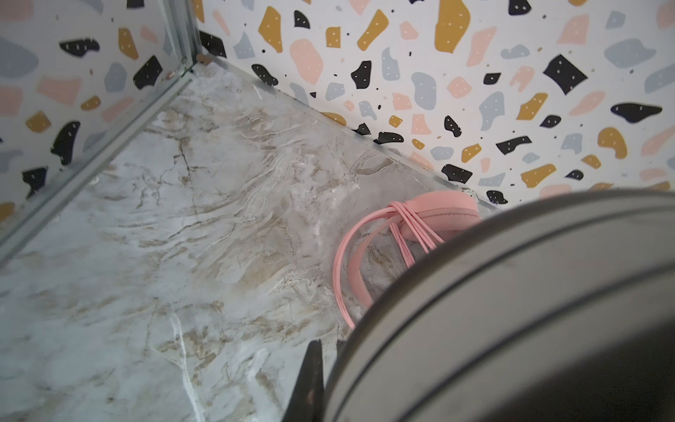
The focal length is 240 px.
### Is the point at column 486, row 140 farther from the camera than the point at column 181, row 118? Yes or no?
Yes.

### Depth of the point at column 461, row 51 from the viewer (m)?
Roughly 0.314 m.

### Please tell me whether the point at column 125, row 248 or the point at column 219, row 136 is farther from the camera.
The point at column 219, row 136 is further away.

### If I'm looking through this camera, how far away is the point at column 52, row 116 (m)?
About 0.278 m from the camera.

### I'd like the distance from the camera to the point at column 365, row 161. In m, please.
About 0.409 m.

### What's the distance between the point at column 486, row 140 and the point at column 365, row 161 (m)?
Close to 0.205 m.

